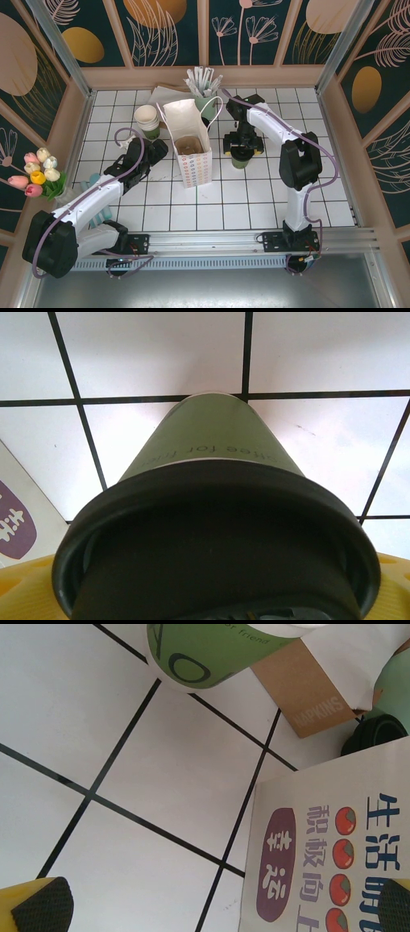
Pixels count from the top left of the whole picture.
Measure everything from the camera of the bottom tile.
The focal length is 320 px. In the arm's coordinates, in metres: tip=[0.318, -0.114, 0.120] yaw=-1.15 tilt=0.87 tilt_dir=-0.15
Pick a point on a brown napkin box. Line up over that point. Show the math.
Brown napkin box: at (311, 694)
Where the gripper would land: (120, 874)
Error right in the image: about 0.127 m
Error up in the image: about 0.132 m
Image right, in the arm's axes = (cos(yaw), sin(yaw)) = (cos(-1.15), sin(-1.15)) = (0.408, -0.913)
Image up, in the arm's axes = (-sin(yaw), cos(yaw)) = (0.913, 0.408)
Move = error right * image right + error up * image up = 0.127 * (0.408, -0.913) + 0.132 * (0.913, 0.408) = (0.172, -0.062) m
New position = tip + move = (0.318, -0.114) + (0.172, -0.062) = (0.490, -0.176) m
Distance to move = sqrt(0.172^2 + (-0.062)^2) = 0.183 m
Lined up before the move (within 0.02 m)? 0.183 >= 0.02, so no
